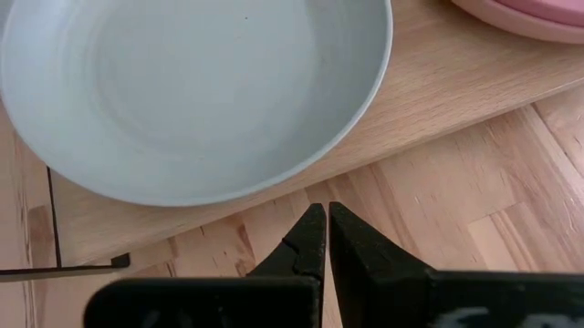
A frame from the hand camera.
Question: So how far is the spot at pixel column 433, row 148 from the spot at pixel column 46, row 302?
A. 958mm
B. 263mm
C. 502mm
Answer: B.

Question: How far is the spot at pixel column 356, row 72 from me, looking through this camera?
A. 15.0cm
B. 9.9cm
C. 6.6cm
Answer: A.

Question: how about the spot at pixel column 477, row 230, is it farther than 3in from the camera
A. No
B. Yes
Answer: B.

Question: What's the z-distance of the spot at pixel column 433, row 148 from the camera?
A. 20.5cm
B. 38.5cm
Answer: A.

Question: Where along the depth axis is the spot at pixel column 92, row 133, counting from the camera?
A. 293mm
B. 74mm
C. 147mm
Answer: C.

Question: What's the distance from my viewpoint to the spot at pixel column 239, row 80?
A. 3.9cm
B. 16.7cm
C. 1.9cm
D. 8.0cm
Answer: B.

